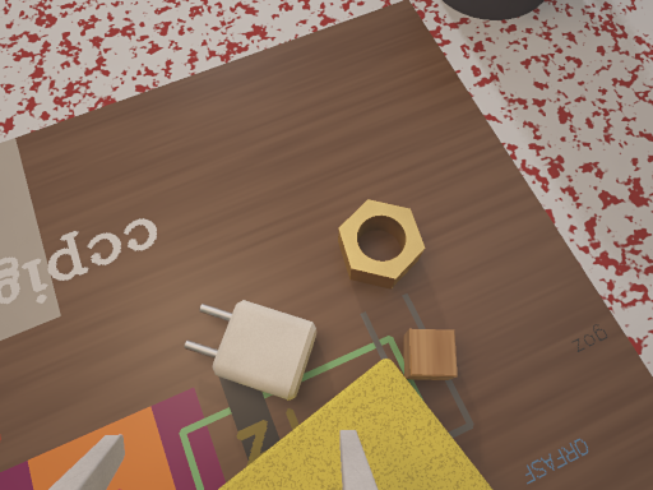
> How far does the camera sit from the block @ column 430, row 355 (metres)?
0.226 m
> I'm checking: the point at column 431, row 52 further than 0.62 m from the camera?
no
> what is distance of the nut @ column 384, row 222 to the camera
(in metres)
0.260 m
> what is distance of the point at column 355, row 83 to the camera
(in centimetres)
30.4 cm
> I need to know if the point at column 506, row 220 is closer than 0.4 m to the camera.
yes
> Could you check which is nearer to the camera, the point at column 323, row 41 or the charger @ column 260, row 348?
the charger @ column 260, row 348
